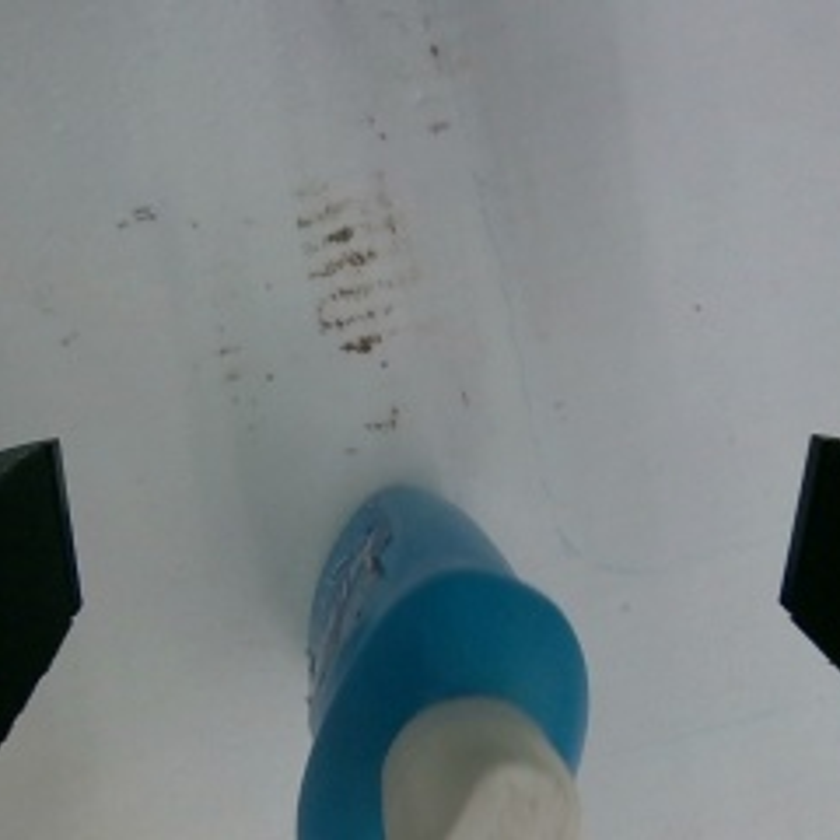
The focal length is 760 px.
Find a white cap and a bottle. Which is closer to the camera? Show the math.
White cap: at (477, 778), depth ≈ 11.6 cm
Bottle: at (446, 656), depth ≈ 14.3 cm
Compare the depths: 11.6 < 14.3
Closer to the camera: white cap
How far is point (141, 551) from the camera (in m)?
0.311
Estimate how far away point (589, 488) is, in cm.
31.6
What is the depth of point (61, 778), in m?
0.313
